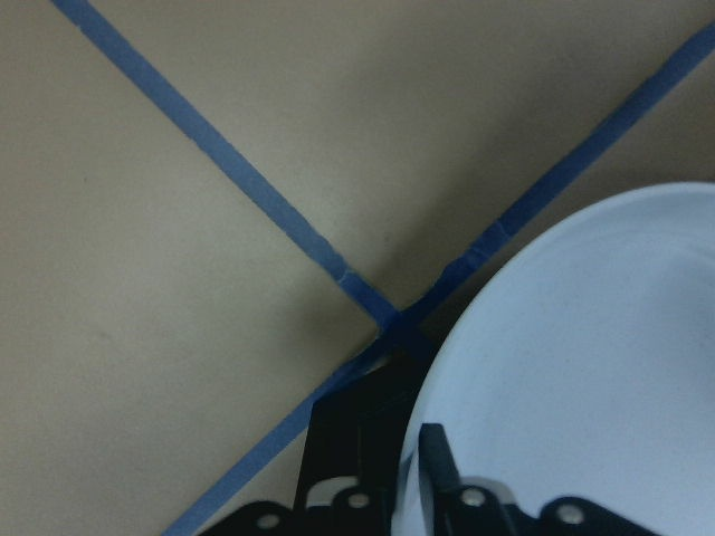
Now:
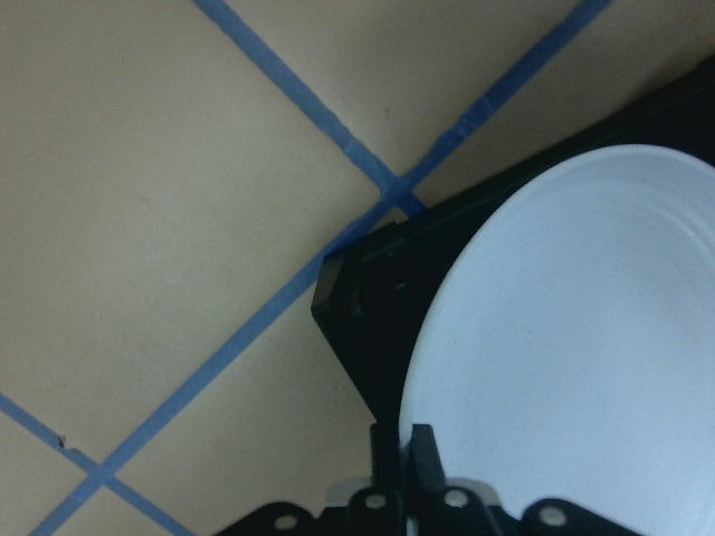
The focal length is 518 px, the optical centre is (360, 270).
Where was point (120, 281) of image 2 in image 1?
[74, 429]
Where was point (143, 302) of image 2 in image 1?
[101, 452]
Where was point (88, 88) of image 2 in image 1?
[45, 214]
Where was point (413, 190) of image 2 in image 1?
[419, 326]
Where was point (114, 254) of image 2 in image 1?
[68, 398]
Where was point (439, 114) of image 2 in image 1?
[446, 242]
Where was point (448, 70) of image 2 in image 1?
[456, 194]
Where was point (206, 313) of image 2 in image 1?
[174, 465]
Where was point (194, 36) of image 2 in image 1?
[167, 157]
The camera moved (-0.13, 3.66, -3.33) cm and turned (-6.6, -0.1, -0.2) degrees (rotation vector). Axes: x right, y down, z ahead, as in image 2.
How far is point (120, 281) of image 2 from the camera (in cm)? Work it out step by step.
Same point in image 1: (74, 429)
Lens distortion: small
With the camera's turn undone = (74, 429) rotated by (6.6, 0.1, 0.2) degrees = (83, 365)
Shift in y = 365 − 281 = 84 px
Pixels from centre = 365 − 270 = 95 px
Depth = (focal length × move down − pixels from centre × move ahead) / shift = (518 × 3.66 − 95 × (-3.33)) / 84 = (1895.88 − (-316.35)) / 84 = 2212.23 / 84 = 26.3 cm
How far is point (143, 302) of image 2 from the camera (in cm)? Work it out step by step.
Same point in image 1: (101, 452)
Lens distortion: small
With the camera's turn undone = (101, 452) rotated by (6.6, 0.1, 0.2) degrees = (110, 386)
Shift in y = 386 − 302 = 84 px
Pixels from centre = 386 − 270 = 116 px
Depth = (focal length × move down − pixels from centre × move ahead) / shift = (518 × 3.66 − 116 × (-3.33)) / 84 = (1895.88 − (-386.28)) / 84 = 2282.16 / 84 = 27.2 cm
